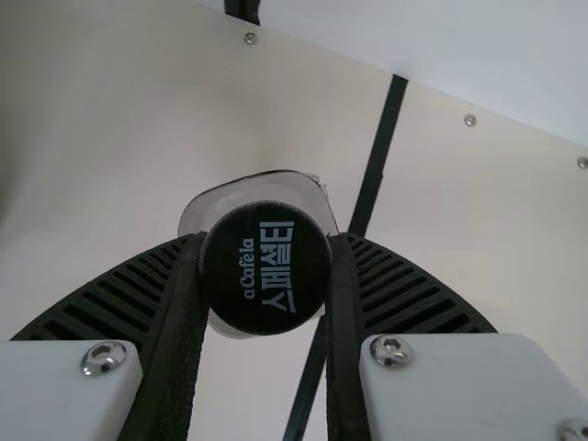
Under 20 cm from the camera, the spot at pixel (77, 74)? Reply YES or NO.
NO
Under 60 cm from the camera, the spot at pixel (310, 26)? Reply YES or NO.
YES
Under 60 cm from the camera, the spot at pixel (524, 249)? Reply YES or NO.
YES
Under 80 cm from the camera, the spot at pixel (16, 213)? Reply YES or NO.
YES
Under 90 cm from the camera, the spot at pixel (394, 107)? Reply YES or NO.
YES
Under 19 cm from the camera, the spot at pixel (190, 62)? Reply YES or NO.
NO
